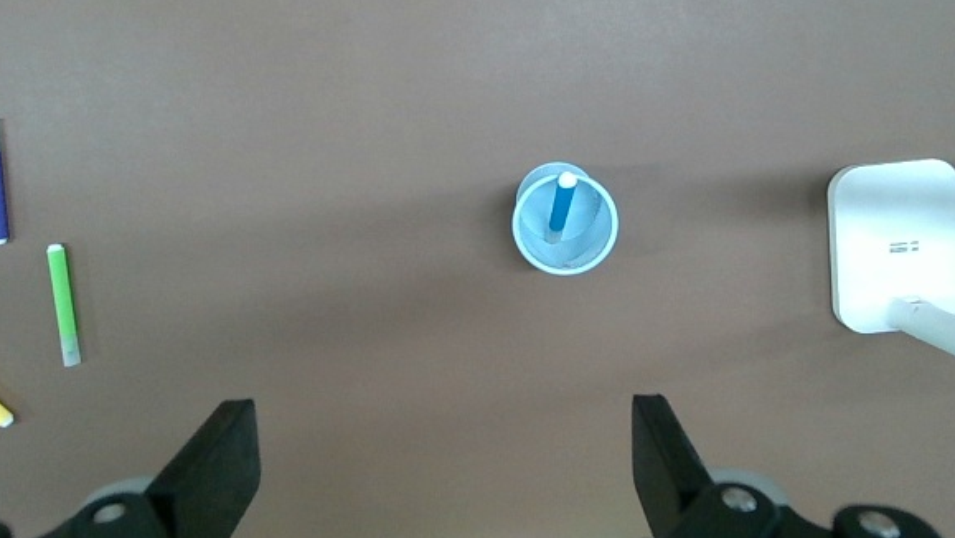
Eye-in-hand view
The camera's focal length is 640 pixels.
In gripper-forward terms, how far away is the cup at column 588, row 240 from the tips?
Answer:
Approx. 42.4 cm.
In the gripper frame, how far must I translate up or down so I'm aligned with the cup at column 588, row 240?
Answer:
Down by 4.8 cm.
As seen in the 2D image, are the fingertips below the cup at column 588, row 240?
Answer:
Yes.
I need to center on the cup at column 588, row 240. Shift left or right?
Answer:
Right.
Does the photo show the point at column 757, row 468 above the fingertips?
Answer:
No.
